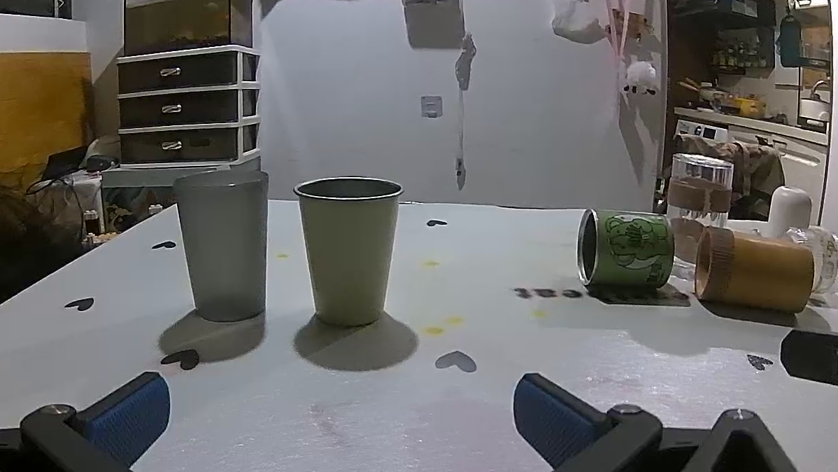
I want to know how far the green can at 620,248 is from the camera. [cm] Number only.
42.9

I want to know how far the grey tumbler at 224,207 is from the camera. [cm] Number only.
37.9

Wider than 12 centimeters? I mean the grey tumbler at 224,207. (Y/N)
N

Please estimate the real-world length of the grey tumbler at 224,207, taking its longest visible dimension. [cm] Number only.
12.7

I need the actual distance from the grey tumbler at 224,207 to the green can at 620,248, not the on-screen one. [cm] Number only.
34.6

